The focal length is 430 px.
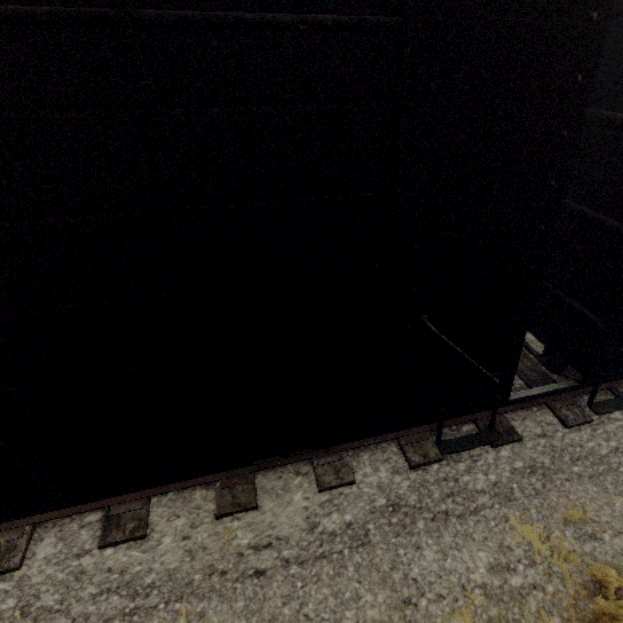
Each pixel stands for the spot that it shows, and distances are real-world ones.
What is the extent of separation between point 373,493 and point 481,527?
1131mm

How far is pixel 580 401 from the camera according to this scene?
17.9ft

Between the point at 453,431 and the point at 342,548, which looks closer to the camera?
the point at 342,548

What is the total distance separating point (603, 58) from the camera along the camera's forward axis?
10.9 feet

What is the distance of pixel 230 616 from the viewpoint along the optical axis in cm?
392

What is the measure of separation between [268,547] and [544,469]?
3.10 m

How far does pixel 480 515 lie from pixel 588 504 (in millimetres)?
1197

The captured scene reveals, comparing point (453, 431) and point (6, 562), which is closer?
point (6, 562)

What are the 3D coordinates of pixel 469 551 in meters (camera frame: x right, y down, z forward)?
(1.56, 2.30, 4.18)

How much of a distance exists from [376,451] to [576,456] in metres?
2.33

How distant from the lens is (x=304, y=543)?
14.1 ft

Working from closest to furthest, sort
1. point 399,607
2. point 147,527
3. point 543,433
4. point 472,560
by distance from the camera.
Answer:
point 399,607 → point 472,560 → point 147,527 → point 543,433

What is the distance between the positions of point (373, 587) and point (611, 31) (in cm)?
525

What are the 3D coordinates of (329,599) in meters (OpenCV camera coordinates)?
(0.19, 2.51, 3.95)

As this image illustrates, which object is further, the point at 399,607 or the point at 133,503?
the point at 133,503

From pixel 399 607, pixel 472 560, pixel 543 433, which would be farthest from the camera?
pixel 543 433

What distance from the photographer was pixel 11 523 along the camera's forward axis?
452 cm

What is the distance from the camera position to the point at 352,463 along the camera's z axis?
4907 millimetres

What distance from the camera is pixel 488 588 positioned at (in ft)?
12.8

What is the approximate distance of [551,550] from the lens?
4119mm

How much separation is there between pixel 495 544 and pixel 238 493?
2603 mm

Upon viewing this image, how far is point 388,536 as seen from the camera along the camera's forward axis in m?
4.34

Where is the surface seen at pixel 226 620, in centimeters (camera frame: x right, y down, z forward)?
(-68, 259, 390)
